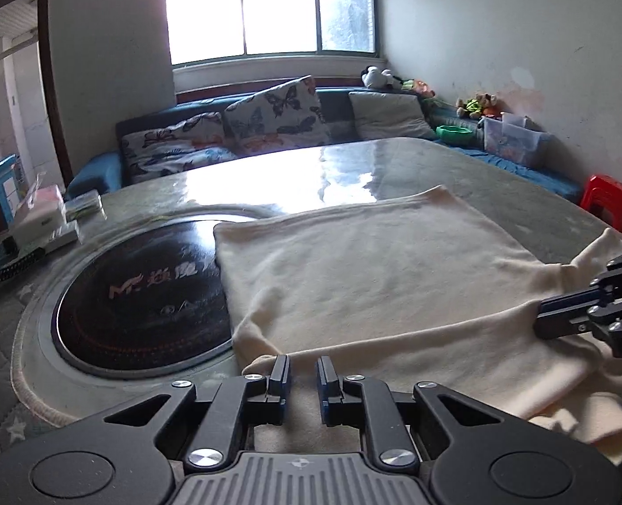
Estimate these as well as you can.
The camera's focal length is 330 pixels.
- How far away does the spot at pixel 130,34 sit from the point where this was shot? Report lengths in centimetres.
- The distance between the lens and the spot at pixel 130,34 is 147.6 centimetres.
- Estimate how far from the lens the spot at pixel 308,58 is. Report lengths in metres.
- The estimated depth of the spot at pixel 308,58 from the camera is 2.598 metres.
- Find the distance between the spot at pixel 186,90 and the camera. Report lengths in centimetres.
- The depth of the spot at pixel 186,90 is 229.4 centimetres.
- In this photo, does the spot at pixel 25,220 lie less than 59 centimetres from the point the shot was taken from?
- yep
